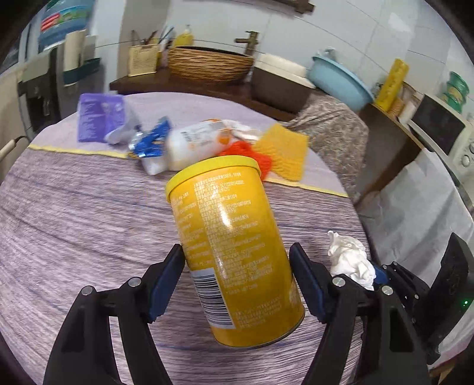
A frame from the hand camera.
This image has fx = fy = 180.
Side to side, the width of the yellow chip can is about 5.8cm.
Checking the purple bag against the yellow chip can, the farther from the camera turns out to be the purple bag.
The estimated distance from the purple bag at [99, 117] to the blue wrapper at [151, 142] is 17.1cm.
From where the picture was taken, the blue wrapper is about 19.4cm away.
